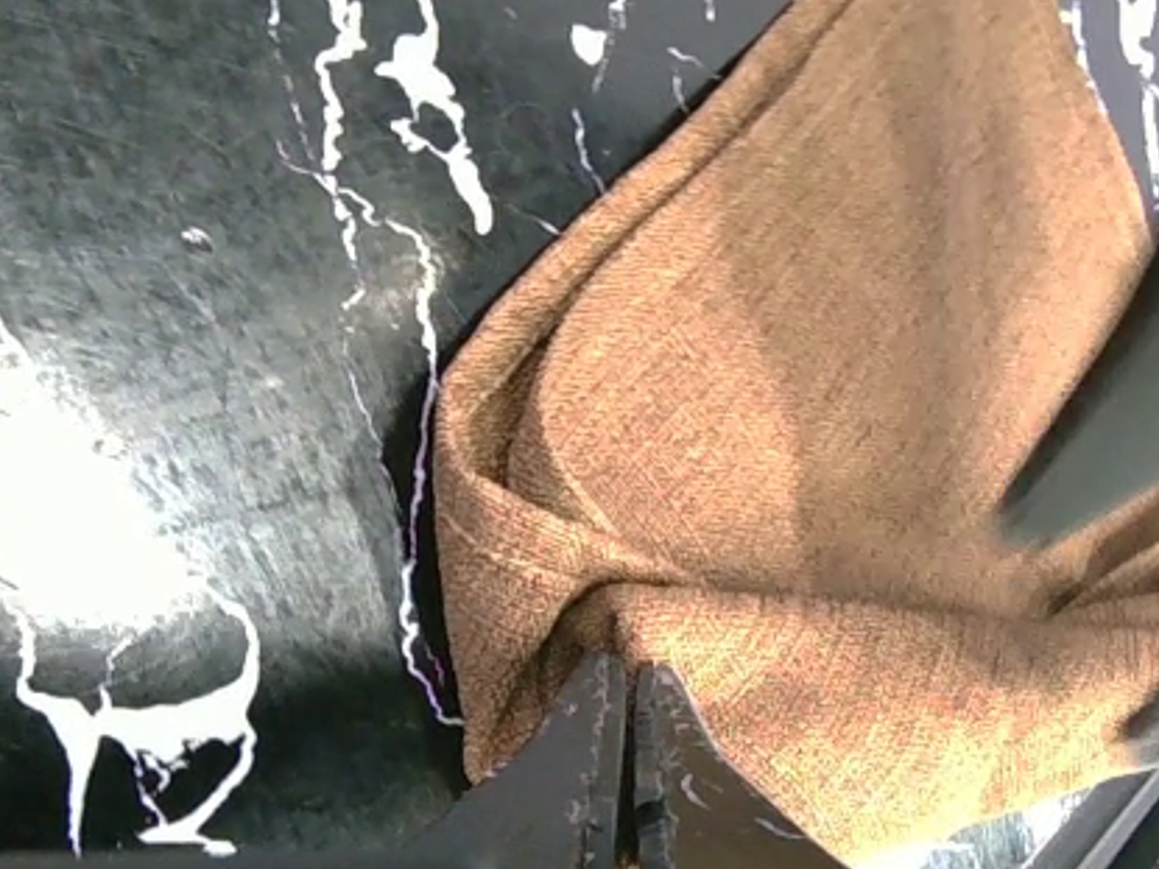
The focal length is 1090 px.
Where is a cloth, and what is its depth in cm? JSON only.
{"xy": [738, 426], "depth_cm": 18.6}
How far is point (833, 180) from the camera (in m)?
0.200
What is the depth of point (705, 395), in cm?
18.0
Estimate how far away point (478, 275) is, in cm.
15.2
